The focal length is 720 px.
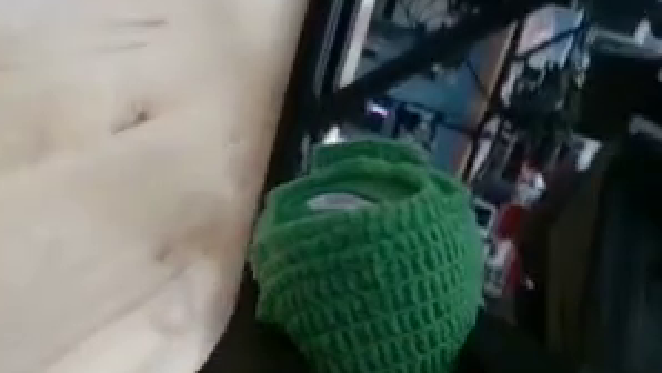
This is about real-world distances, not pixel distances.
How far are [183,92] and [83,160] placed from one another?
0.088 metres

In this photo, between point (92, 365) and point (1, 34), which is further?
point (92, 365)

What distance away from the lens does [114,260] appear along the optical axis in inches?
15.60

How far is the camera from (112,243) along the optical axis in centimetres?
38.9

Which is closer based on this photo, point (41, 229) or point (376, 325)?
point (376, 325)

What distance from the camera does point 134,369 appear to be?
479 millimetres

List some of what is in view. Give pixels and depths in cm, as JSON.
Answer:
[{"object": "roll", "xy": [369, 300], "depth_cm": 8.1}]

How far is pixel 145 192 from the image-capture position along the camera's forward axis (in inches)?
15.97

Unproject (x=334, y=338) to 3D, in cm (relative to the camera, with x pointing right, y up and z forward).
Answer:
(0.0, -1.7, 8.1)

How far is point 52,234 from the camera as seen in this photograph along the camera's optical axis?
1.083 feet

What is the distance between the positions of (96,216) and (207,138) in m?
0.113

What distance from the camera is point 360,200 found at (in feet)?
0.293

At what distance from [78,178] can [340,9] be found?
0.927 ft

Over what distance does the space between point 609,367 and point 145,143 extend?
291 mm

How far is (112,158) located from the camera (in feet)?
1.177

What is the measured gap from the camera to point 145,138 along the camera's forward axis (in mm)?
384

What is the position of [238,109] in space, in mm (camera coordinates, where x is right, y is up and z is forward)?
(-63, 52, 489)

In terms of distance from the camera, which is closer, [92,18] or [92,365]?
[92,18]
